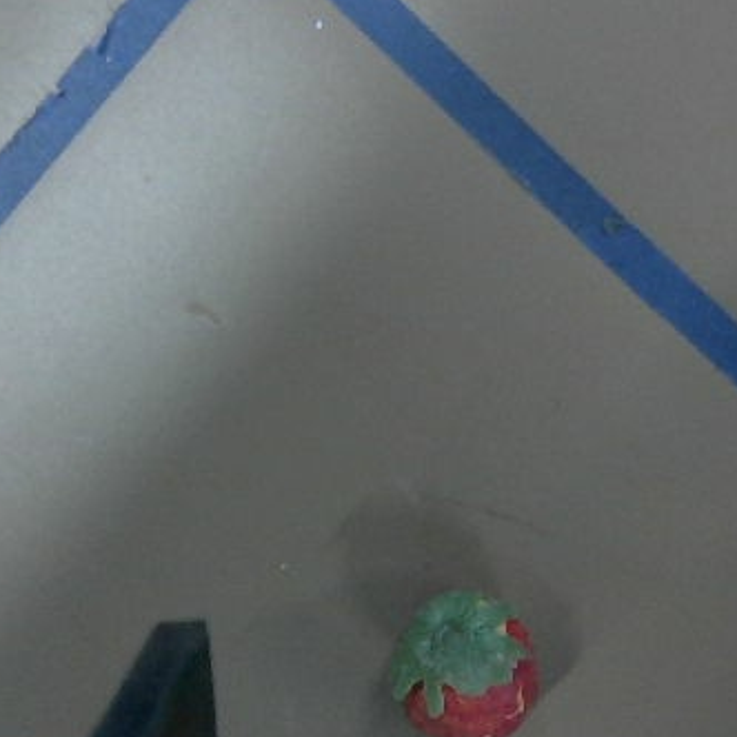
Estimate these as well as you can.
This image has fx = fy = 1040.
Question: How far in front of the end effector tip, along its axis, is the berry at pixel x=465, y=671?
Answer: Roughly 2.2 inches ahead of the tips.

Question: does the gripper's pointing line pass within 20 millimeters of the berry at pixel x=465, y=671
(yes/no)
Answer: no

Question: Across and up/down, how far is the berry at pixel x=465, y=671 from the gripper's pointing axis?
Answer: The gripper should go 0.3 inches to the left and 1.3 inches down.

